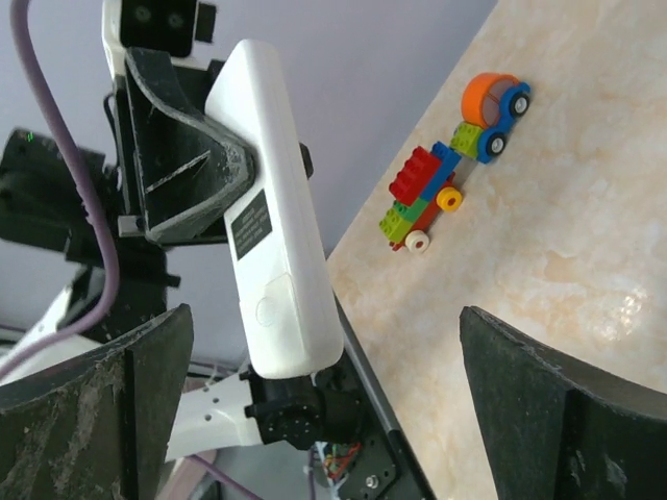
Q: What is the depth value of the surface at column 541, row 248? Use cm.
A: Maybe 42.8 cm.
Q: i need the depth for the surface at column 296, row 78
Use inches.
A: Its depth is about 24.6 in.
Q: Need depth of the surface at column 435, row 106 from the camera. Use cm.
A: It's 63.0 cm away.
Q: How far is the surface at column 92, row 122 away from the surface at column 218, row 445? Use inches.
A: Best guess: 16.8 in.
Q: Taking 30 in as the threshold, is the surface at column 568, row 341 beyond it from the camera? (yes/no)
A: no
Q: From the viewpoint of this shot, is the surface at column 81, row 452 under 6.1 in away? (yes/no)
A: yes
